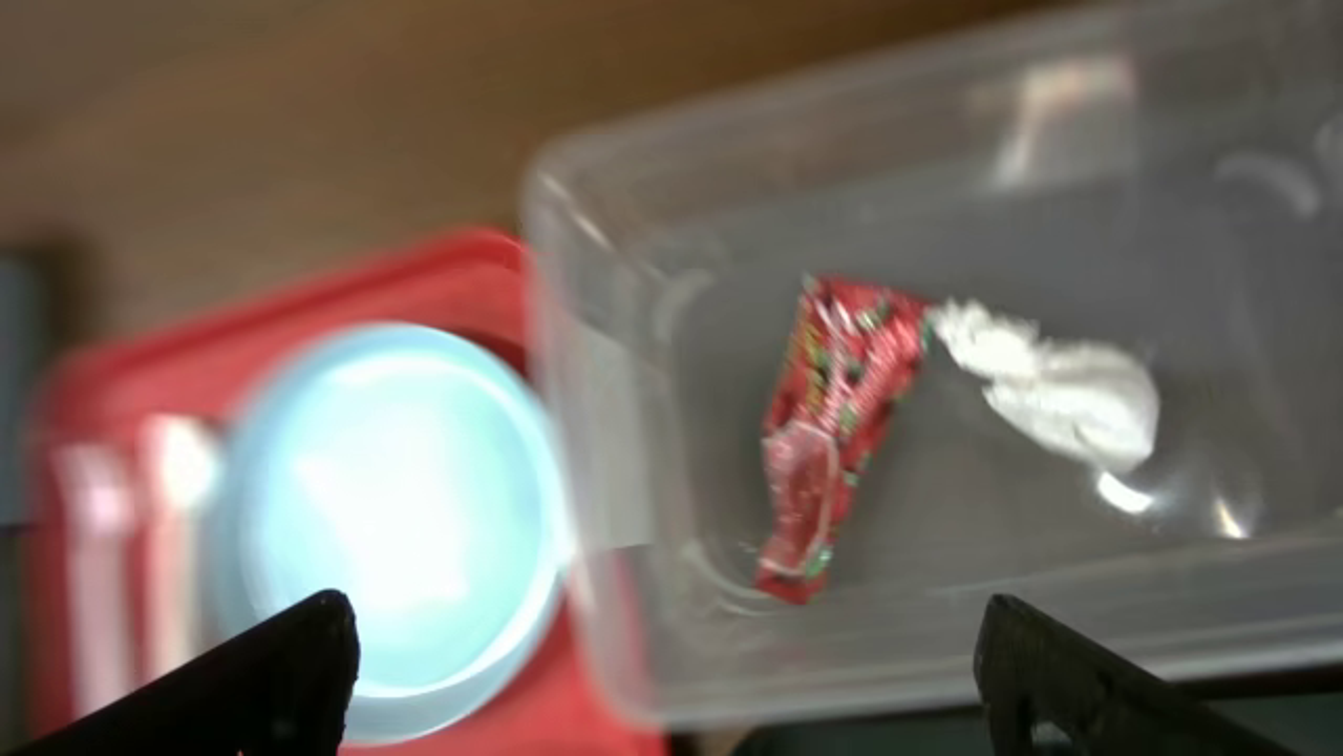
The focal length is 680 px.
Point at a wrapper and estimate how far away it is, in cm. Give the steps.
Position in the image: (861, 337)
Opposite edges: (783, 598), (874, 285)
Apparent size = √((874 - 783)² + (598 - 285)²) = 326 px
True size ≈ 12.9 cm
Distance from the camera = focal length × true size / apparent size = 680 × 12.9 / 326 = 26.9 cm
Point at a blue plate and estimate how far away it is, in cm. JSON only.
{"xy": [389, 502], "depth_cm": 30.5}
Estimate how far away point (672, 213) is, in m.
0.264
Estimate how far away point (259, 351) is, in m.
0.331
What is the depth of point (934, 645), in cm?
25.7
